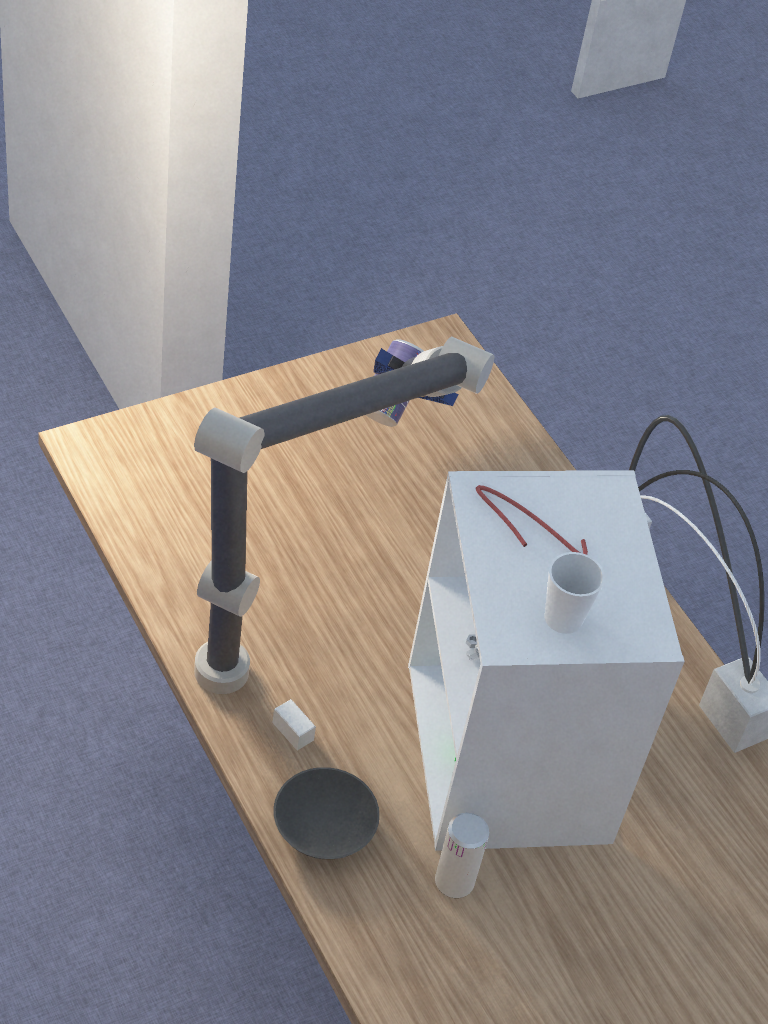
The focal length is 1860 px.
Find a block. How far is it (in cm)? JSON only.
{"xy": [294, 724], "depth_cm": 256.8}
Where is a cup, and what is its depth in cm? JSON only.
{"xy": [572, 590], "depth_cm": 224.9}
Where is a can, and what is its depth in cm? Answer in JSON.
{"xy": [461, 855], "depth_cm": 237.5}
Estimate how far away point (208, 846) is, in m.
3.38
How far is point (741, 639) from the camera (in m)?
2.64
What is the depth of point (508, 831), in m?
2.49
